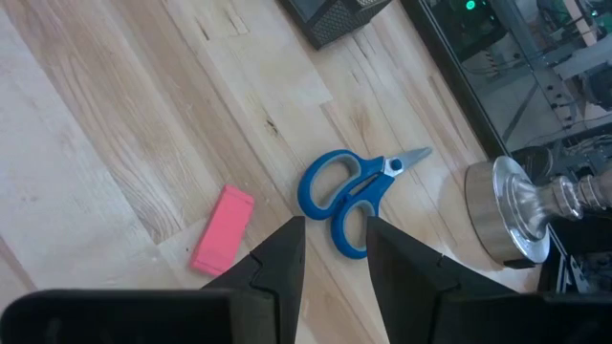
Give me the direct distance from the spot at (459, 254) to the spot at (148, 269). Answer in centimetres.
approx 27.9 centimetres
Give me the direct distance from the spot at (423, 154) to the spot at (520, 235). Answer in centimetres.
approx 13.8 centimetres
Give me the direct distance from the spot at (241, 21) to the spot at (188, 307). Answer in centimetres.
approx 23.4 centimetres
